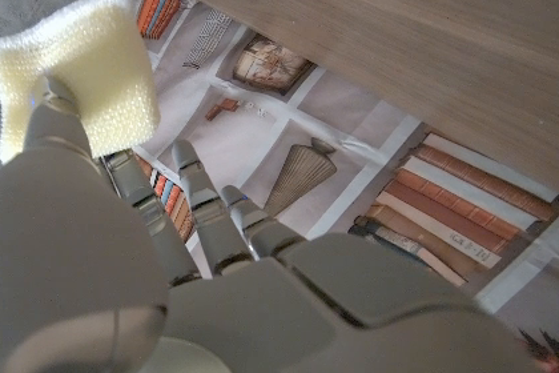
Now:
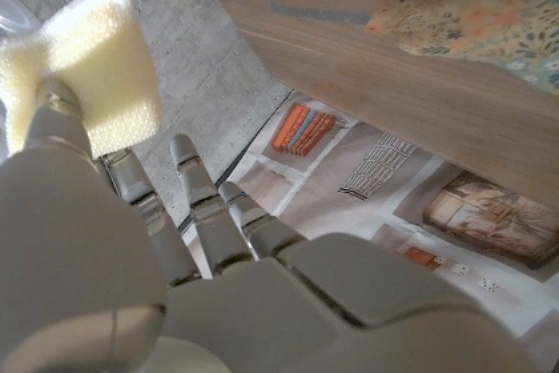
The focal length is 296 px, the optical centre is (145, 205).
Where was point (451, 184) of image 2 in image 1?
[249, 44]
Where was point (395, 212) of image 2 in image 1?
[217, 74]
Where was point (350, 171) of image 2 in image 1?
[190, 46]
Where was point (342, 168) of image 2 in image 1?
[184, 45]
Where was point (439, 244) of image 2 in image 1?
[240, 92]
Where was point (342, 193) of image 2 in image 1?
[185, 67]
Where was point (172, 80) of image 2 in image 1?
out of view
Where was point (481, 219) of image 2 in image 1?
[263, 68]
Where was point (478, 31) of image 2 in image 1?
out of view
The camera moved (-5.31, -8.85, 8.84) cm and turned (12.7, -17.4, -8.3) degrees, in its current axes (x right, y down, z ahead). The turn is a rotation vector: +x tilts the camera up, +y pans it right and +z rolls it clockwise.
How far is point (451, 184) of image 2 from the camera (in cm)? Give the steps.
Same point in image 1: (249, 44)
Lens distortion: small, but non-square pixels can throw off triangulation
Estimated depth ≈ 44.2 cm
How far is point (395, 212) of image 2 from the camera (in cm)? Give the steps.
Same point in image 1: (217, 74)
Lens distortion: small, but non-square pixels can throw off triangulation
Estimated depth ≈ 48.4 cm
